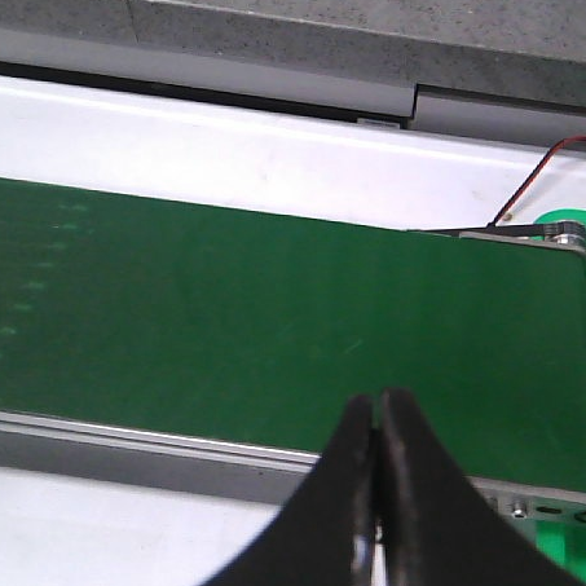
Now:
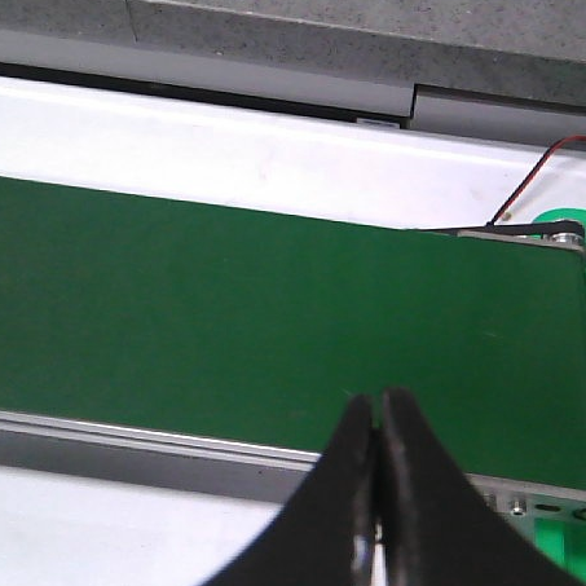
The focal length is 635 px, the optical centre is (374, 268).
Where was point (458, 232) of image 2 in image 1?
[459, 233]
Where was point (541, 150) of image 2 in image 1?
[542, 151]
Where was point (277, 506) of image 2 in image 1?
[277, 507]
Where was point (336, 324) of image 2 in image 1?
[337, 325]
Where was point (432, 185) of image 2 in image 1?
[433, 186]
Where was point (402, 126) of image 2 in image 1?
[403, 126]
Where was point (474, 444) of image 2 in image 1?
[475, 446]
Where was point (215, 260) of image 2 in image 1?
[216, 261]
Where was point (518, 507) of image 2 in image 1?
[519, 510]
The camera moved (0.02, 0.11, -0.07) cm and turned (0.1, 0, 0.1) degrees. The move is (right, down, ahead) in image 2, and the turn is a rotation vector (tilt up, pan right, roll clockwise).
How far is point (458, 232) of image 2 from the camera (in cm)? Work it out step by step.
In image 1: (459, 233)
Lens distortion: small
Corrected for the turn = (459, 233) rotated by (-0.1, 0, -0.1) degrees = (459, 234)
Disparity in y = 234 − 232 = 2 px, too small to triangulate
Depth ≈ 40.5 cm
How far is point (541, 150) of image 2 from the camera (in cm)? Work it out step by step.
In image 1: (542, 151)
Lens distortion: small
Corrected for the turn = (542, 151) rotated by (-0.1, 0, -0.1) degrees = (542, 152)
Disparity in y = 152 − 150 = 2 px, too small to triangulate
Depth ≈ 54.9 cm
